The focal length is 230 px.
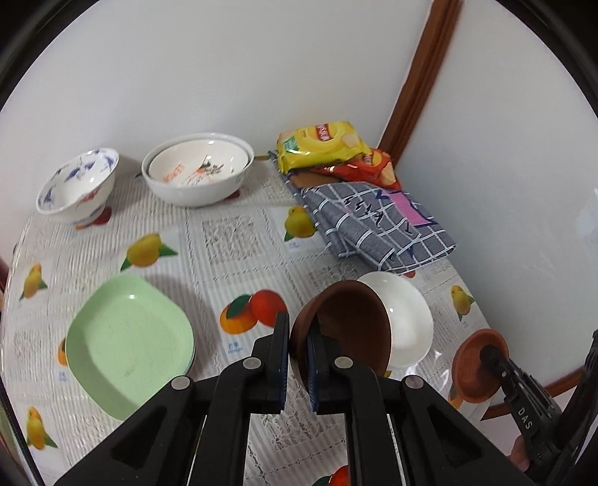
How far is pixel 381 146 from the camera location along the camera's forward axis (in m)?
0.607

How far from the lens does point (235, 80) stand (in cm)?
33.2

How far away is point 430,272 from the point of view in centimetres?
38.0

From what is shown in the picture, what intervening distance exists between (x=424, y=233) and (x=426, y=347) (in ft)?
0.817

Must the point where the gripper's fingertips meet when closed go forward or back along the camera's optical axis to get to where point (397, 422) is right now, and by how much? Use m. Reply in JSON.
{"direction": "back", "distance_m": 0.073}

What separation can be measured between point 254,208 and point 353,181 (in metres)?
0.230

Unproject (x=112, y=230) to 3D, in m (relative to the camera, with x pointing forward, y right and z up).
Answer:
(0.283, -0.294, 0.048)

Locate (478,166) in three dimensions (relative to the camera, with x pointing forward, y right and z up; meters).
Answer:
(0.385, 0.439, 0.223)

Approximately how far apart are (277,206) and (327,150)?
15.4cm

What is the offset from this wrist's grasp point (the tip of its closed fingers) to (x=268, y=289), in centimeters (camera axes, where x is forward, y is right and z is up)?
(16.1, -3.4, -0.3)

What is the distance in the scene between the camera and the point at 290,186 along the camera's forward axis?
0.429 meters

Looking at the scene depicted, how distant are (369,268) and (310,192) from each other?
155 millimetres

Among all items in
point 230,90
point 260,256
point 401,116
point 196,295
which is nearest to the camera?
point 196,295

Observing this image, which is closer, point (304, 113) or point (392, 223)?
point (392, 223)

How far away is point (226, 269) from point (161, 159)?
0.256 meters

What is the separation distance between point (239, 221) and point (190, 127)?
9.55 inches

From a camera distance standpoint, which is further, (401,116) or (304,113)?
(401,116)

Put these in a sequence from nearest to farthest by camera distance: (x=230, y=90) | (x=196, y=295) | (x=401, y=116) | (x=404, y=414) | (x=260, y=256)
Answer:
(x=404, y=414) < (x=196, y=295) < (x=260, y=256) < (x=230, y=90) < (x=401, y=116)

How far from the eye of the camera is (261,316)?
0.268m

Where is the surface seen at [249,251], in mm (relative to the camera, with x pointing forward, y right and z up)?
(320, -64, 12)

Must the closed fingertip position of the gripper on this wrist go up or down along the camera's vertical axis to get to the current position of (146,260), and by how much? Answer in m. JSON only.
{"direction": "up", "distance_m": 0.034}

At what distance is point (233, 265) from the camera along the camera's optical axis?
11.85 inches

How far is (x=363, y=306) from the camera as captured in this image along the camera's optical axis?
12.8cm

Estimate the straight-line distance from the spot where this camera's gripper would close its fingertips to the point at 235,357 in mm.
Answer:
139

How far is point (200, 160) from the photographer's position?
39.8 cm

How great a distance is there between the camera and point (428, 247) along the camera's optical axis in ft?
1.240
